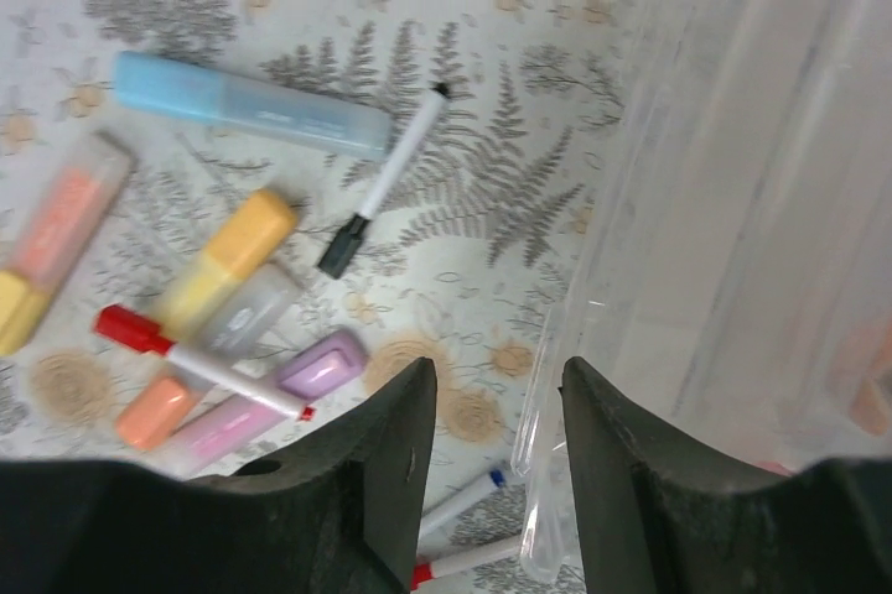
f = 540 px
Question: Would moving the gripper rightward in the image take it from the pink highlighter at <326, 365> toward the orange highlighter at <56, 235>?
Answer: No

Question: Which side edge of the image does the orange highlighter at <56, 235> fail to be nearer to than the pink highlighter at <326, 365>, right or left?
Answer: Right

